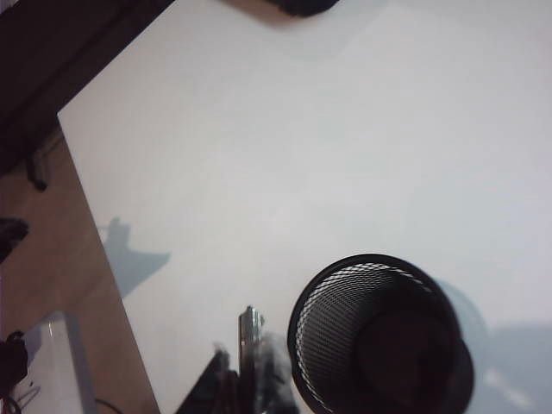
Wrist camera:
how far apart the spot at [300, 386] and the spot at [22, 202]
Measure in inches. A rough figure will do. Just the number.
110
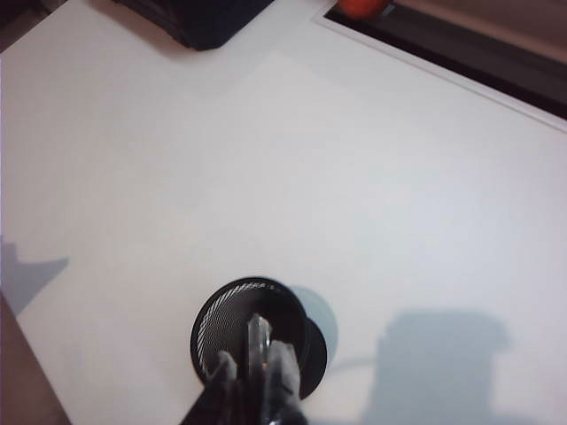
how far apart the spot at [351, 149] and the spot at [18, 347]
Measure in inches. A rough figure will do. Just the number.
18
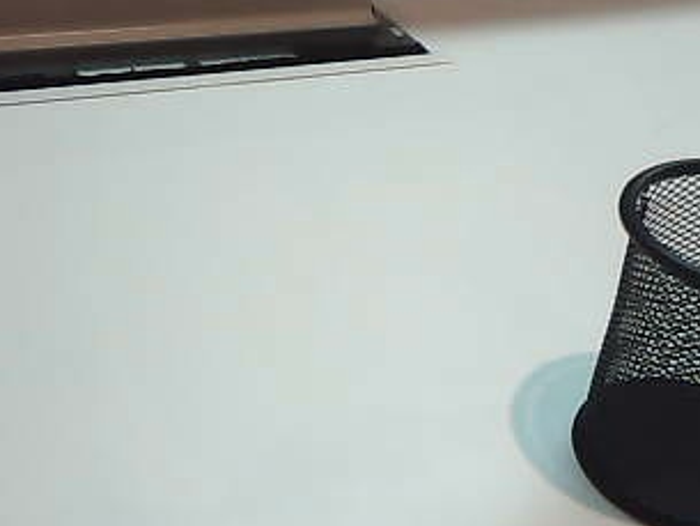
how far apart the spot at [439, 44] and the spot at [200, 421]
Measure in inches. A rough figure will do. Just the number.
16
